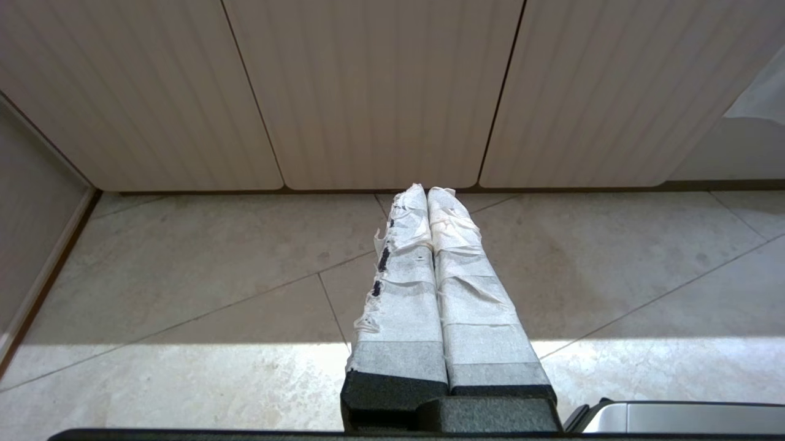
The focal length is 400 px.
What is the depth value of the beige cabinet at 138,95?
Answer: It's 68.0 cm away.
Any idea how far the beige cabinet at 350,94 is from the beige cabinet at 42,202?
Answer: Estimated: 68.8 cm.
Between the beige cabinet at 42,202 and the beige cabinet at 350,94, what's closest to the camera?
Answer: The beige cabinet at 350,94, by the look of it.
